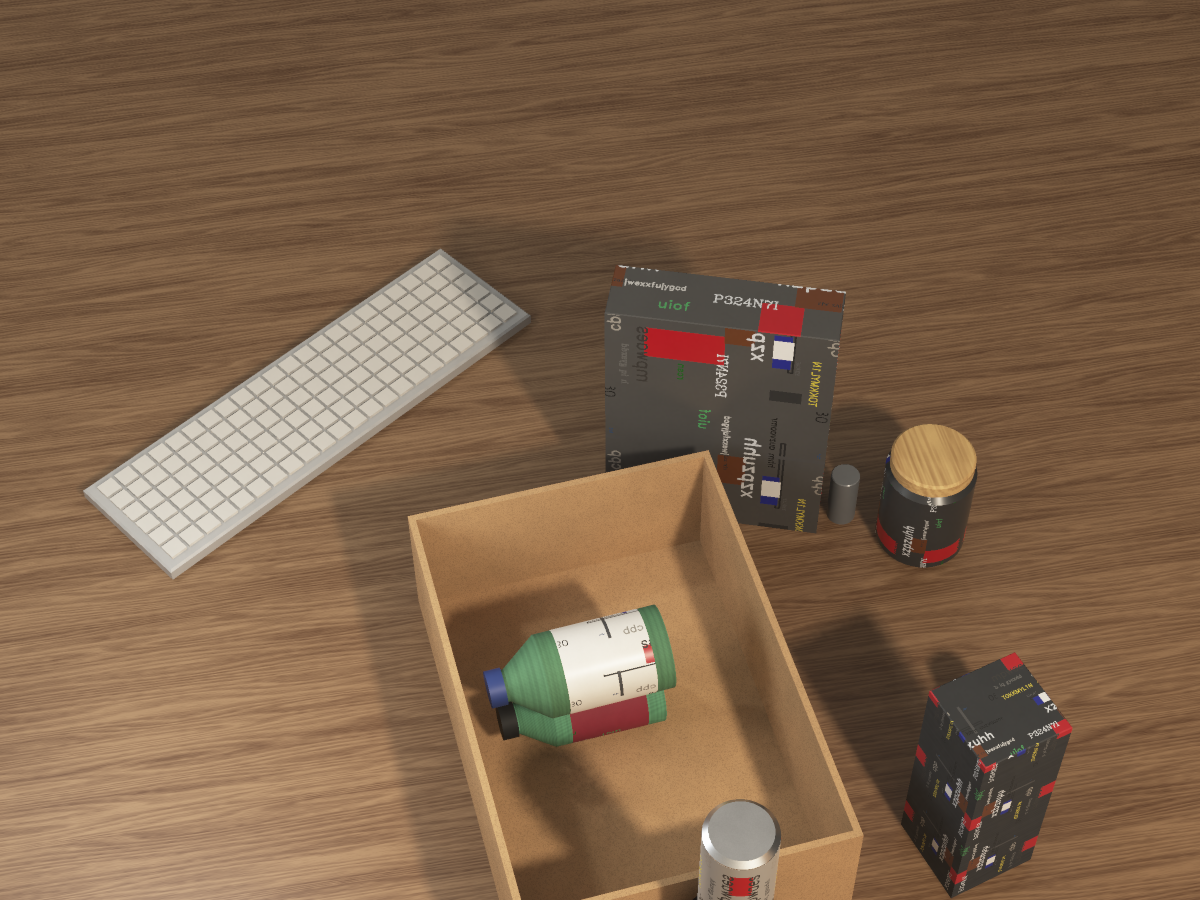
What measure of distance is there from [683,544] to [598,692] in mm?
255

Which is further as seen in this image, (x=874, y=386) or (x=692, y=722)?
(x=874, y=386)

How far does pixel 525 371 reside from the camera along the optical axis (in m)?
1.959

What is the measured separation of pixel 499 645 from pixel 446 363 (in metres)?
0.319

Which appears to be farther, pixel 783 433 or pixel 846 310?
pixel 846 310

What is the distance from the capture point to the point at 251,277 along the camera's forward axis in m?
2.041

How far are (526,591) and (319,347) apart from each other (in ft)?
1.124

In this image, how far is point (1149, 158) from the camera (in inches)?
84.32

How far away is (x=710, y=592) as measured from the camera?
5.871ft

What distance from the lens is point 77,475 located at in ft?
6.173

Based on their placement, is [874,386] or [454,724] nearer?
[454,724]

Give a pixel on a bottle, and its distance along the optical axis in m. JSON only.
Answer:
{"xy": [587, 665], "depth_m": 1.596}

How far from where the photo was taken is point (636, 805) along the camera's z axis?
5.434 feet

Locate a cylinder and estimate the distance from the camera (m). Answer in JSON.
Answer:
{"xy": [843, 494], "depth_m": 1.805}

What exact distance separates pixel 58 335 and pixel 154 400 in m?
0.134

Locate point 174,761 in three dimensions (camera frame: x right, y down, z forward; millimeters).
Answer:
(-349, 256, 1689)

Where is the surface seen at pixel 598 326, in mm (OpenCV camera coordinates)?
(-1, -120, 1995)

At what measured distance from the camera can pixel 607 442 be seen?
5.853 ft

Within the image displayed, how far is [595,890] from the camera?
1608 mm
